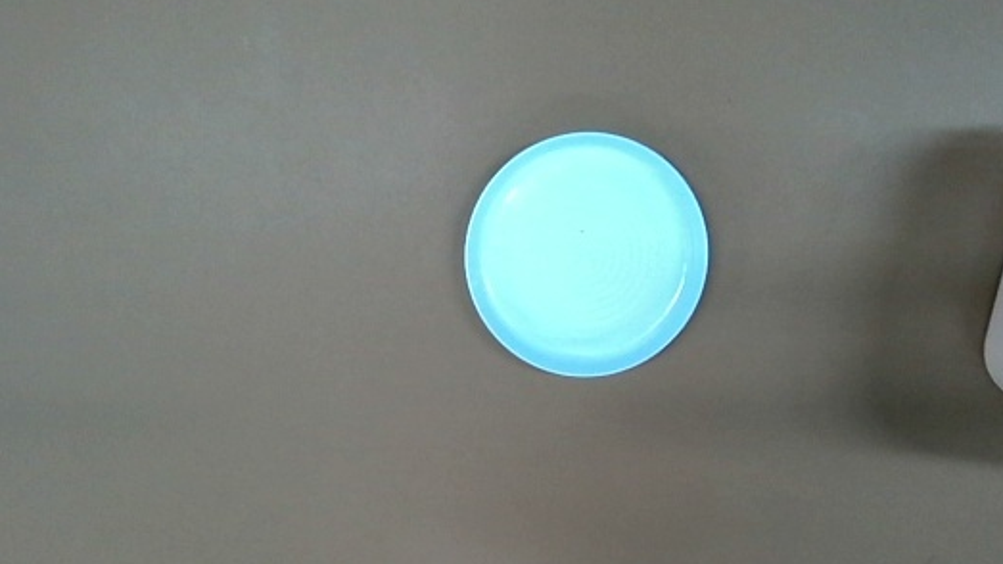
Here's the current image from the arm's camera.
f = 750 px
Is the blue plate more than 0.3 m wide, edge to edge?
No.
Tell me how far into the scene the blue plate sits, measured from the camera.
Roughly 0.580 m from the viewpoint.
